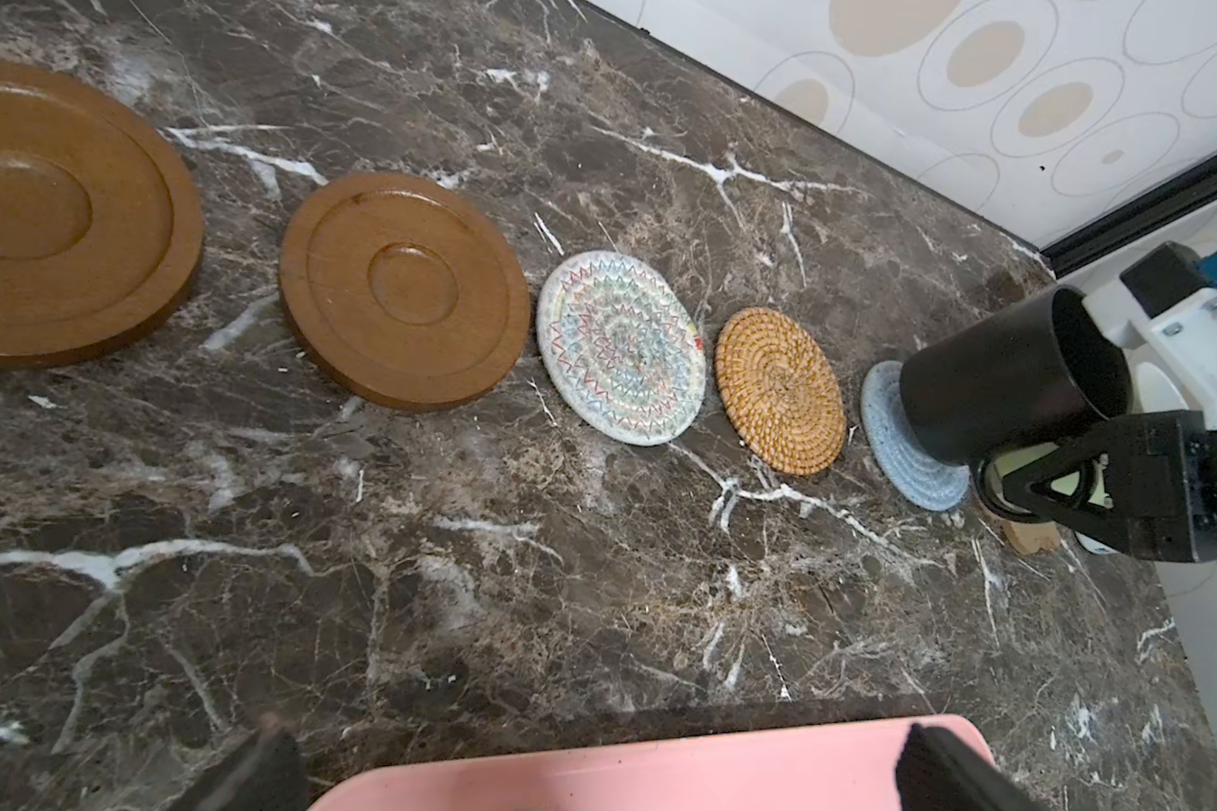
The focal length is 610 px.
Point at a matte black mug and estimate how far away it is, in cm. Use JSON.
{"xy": [999, 386], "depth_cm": 36.1}
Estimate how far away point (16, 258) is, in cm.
20.4
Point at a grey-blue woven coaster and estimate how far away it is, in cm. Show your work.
Pixel: (903, 464)
Opposite edges: (866, 375), (949, 509)
Apparent size = √((949 - 866)² + (509 - 375)²) = 158 px
Actual size ≈ 10.5 cm
Depth = focal length × actual size / apparent size = 610 × 10.5 / 158 = 40.5 cm
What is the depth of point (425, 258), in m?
0.28
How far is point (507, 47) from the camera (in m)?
0.37
